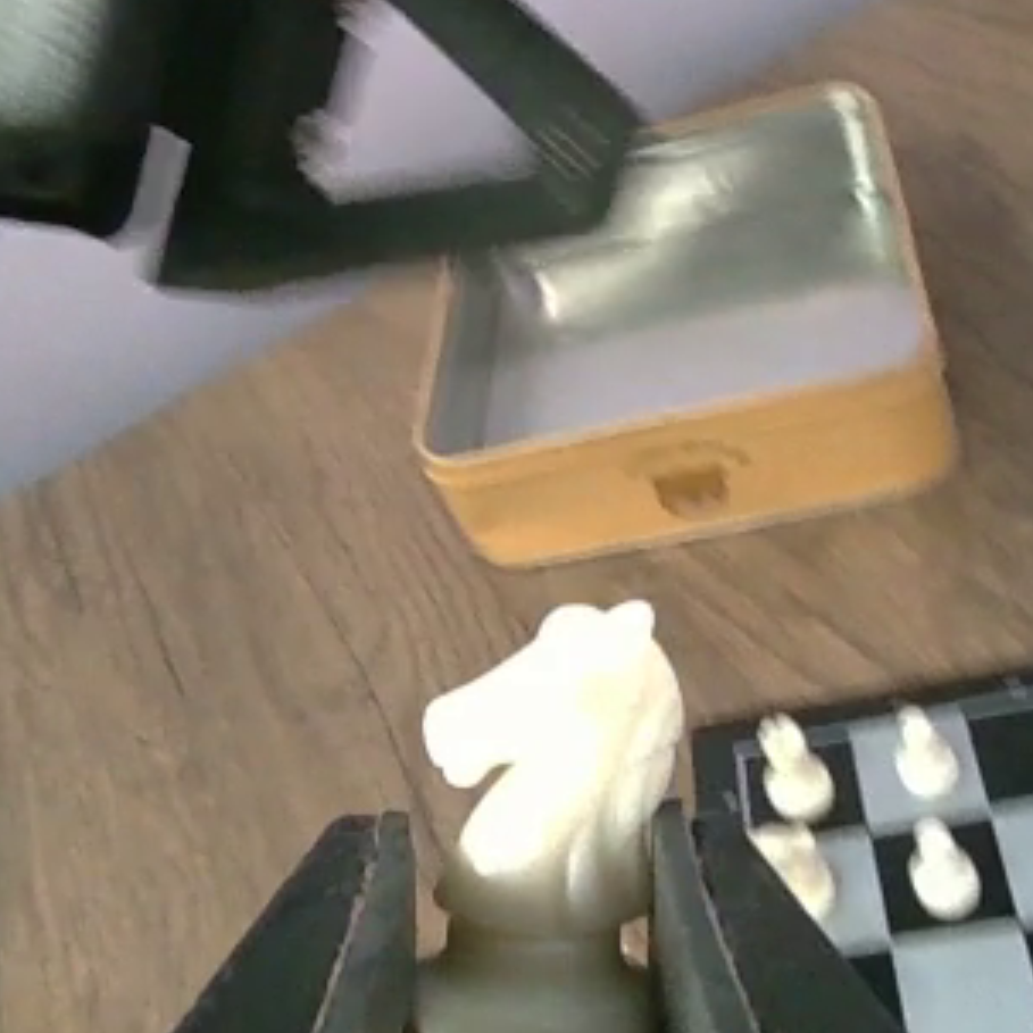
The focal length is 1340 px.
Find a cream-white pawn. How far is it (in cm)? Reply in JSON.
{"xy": [929, 768], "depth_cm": 35.7}
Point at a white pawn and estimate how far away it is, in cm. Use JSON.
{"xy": [799, 785], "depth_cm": 36.1}
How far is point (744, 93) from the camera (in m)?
0.689
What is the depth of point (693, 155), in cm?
57.9
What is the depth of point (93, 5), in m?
0.084
